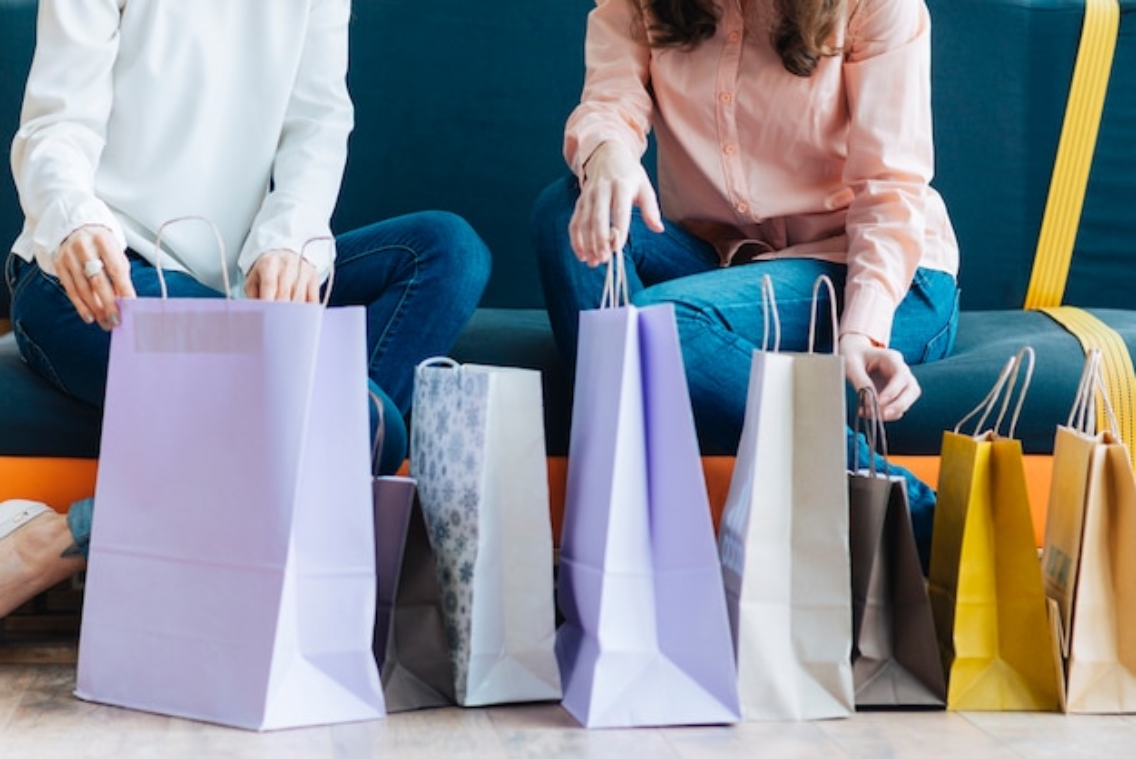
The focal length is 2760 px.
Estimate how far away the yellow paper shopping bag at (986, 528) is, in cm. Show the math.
Edges: (1018, 350), (1045, 711)
Real size ≈ 35.5 cm
Apparent size = sqrt((1045 - 1018)^2 + (711 - 350)^2) = 362 px
Distance = focal length * real size / apparent size = 2760 * 35.5 / 362 = 270.7 cm
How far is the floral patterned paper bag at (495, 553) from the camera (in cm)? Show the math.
Edges: (467, 363), (491, 705)
Real size ≈ 33.4 cm
Apparent size = sqrt((491 - 467)^2 + (705 - 363)^2) = 343 px
Distance = focal length * real size / apparent size = 2760 * 33.4 / 343 = 268.8 cm
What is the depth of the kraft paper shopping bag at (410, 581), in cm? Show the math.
Edges: (384, 476), (420, 709)
Real size ≈ 22.9 cm
Apparent size = sqrt((420 - 384)^2 + (709 - 476)^2) = 236 px
Distance = focal length * real size / apparent size = 2760 * 22.9 / 236 = 267.8 cm
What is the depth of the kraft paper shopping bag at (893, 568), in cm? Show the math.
Edges: (875, 392), (900, 707)
Real size ≈ 30.9 cm
Apparent size = sqrt((900 - 875)^2 + (707 - 392)^2) = 316 px
Distance = focal length * real size / apparent size = 2760 * 30.9 / 316 = 269.9 cm
